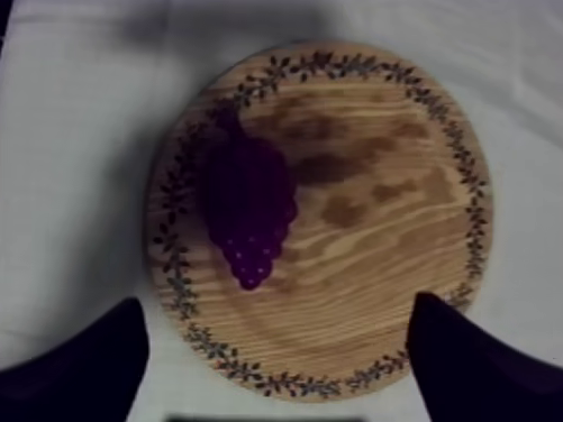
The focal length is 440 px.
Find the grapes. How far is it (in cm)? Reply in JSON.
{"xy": [245, 213], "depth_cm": 28.6}
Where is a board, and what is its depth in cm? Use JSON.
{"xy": [389, 236], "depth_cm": 36.2}
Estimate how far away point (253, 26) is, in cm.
31.1
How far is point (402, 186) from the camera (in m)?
0.361
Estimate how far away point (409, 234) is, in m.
0.367
